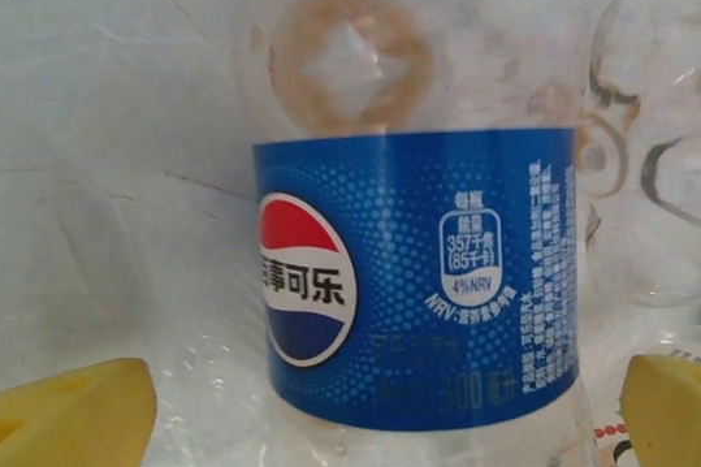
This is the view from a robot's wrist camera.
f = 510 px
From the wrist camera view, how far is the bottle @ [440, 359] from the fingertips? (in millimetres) Measured from the fingertips, the bottle @ [440, 359] is 28 millimetres away.
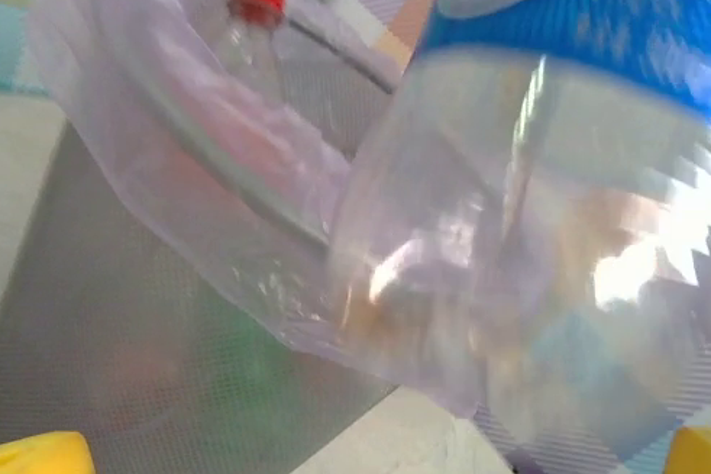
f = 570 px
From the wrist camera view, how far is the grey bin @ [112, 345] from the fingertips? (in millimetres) Measured from the fingertips, the grey bin @ [112, 345] is 199 millimetres away.
